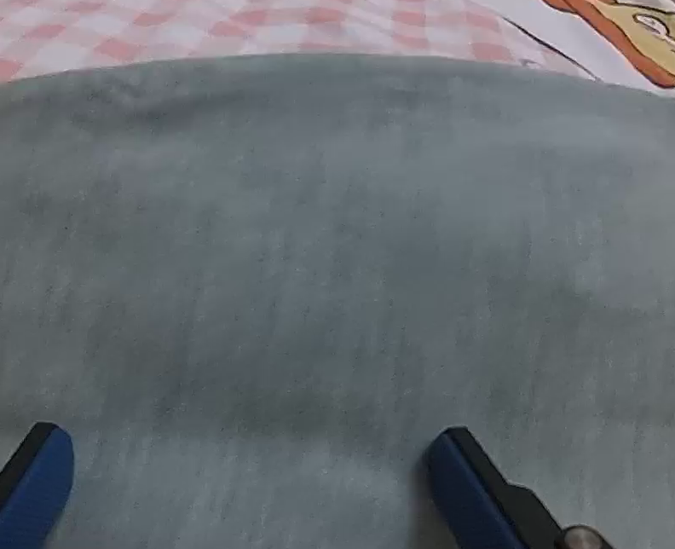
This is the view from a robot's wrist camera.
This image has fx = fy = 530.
What's the depth of the surface at 94,232 in this frame in centimeters? -> approx. 12.0 cm
The point at 254,288 is how far from the camera in centimeters? -> approx. 12.1 cm
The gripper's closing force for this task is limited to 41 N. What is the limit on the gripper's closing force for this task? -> 41 N.
Please give distance of the surface at 27,320 from the point at 254,288. (in centimeters) -> approx. 5.7 cm
Which object lies further away from the lens, the surface at 83,514 or the surface at 486,261? -> the surface at 486,261
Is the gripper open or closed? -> It is open.
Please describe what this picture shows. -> The picture shows a gray fabric surface with two dark-tipped blue objects at the lower edge and a pink and white checked cloth with a cartoon print behind it.
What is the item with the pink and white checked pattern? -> A piece of cloth.
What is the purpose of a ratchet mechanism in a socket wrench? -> It allows the handle to turn the fastener in one direction while swinging back freely in the other.
